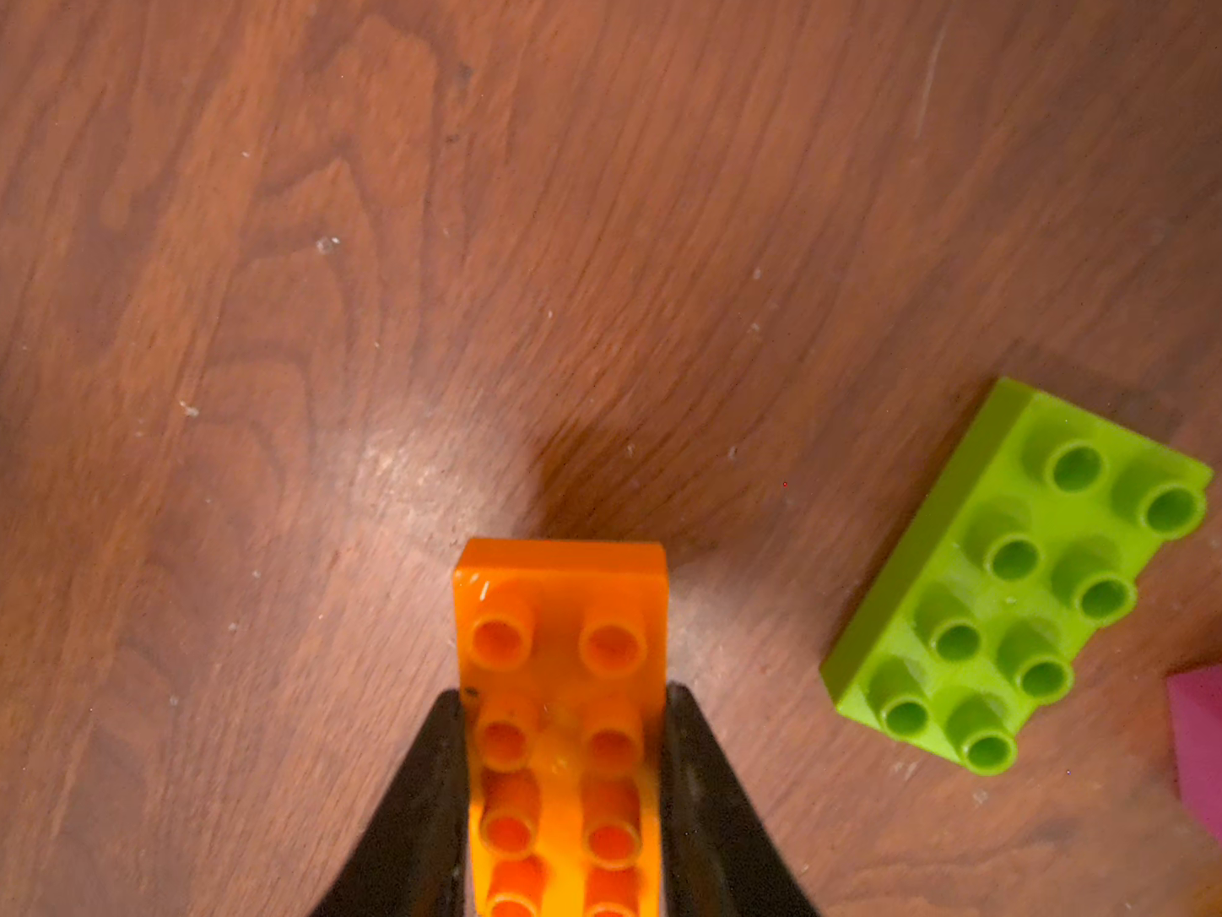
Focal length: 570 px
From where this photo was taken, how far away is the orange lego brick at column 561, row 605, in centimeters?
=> 8.2 cm
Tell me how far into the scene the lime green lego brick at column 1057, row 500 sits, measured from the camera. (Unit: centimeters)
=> 9.3 cm
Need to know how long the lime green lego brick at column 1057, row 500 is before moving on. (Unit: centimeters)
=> 6.0 cm
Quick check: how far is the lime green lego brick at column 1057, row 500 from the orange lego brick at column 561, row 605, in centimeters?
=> 8.3 cm
